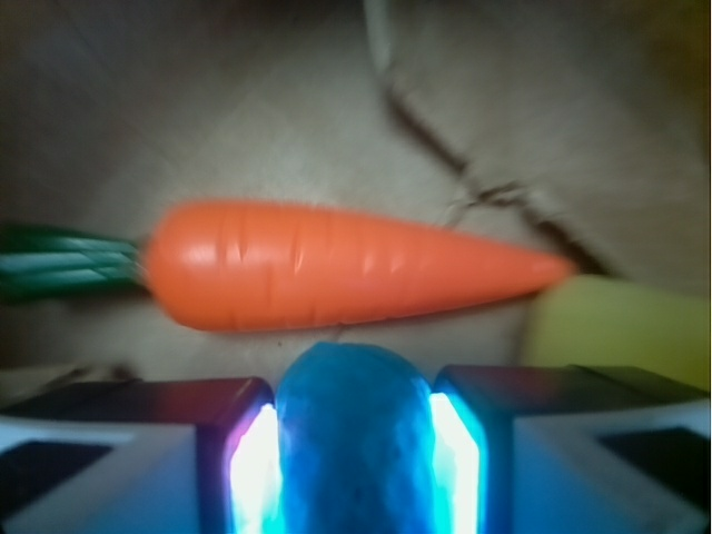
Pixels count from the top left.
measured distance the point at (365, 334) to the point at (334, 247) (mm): 31
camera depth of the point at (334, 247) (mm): 83
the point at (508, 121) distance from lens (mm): 108
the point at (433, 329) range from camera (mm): 102
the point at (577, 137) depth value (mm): 110
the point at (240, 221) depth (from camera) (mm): 84
